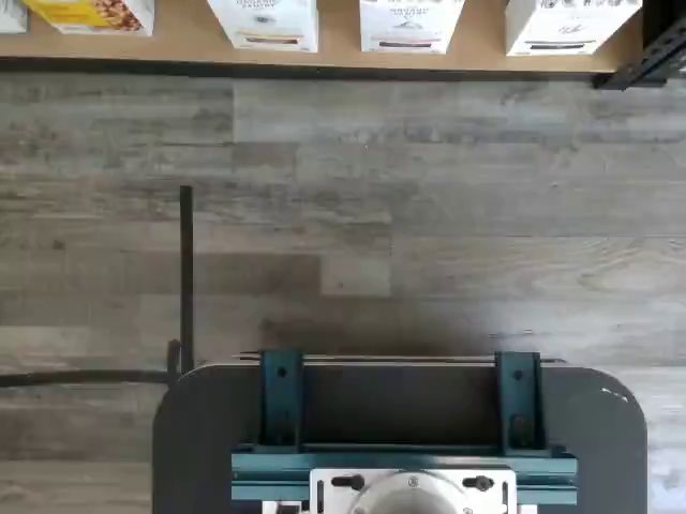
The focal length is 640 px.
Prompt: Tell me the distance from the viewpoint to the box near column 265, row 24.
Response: 821 millimetres

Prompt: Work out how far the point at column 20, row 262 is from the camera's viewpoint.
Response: 1003 millimetres

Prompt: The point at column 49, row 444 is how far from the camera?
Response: 1003 millimetres

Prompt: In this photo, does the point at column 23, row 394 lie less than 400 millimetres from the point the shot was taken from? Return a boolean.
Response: false

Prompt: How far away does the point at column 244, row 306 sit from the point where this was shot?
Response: 993 millimetres

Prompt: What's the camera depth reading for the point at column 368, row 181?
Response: 989 millimetres

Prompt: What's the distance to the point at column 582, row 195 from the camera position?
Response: 981 millimetres

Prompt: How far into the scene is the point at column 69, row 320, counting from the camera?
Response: 1001 millimetres

